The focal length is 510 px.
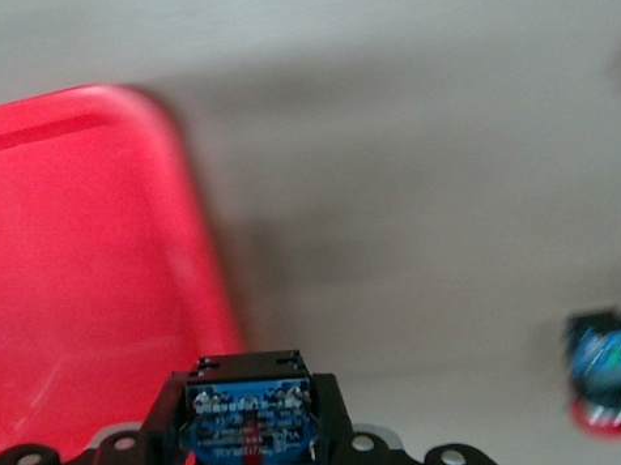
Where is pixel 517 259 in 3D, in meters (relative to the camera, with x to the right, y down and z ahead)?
(0.131, 0.017, 0.329)

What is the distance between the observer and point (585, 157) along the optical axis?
30.6cm

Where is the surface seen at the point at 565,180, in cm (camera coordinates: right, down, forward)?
(15.3, -3.1, 31.1)

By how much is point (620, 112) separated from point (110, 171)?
296 millimetres

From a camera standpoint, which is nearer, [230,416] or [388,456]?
[388,456]

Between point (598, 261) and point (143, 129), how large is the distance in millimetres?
291

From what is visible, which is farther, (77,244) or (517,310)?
(517,310)

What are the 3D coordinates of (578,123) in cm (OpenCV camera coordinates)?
(15.5, -6.4, 29.8)

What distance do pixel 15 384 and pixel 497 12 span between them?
14.82 inches

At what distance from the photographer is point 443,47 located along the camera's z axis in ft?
0.91

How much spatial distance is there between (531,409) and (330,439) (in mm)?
307

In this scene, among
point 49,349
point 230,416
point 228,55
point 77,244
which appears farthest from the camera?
point 49,349

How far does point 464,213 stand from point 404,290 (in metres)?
0.06

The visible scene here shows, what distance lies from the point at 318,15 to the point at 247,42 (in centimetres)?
4.0

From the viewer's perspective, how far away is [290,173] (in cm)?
29.5

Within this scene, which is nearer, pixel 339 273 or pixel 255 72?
pixel 255 72

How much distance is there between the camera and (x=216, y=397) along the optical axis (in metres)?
0.14

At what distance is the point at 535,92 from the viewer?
0.948ft

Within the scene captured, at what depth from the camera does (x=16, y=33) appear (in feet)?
0.83

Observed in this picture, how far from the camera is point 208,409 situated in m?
0.14

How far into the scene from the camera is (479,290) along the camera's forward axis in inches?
13.21

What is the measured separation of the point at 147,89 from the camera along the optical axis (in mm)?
270

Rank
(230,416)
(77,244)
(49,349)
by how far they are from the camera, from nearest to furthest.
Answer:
1. (230,416)
2. (77,244)
3. (49,349)
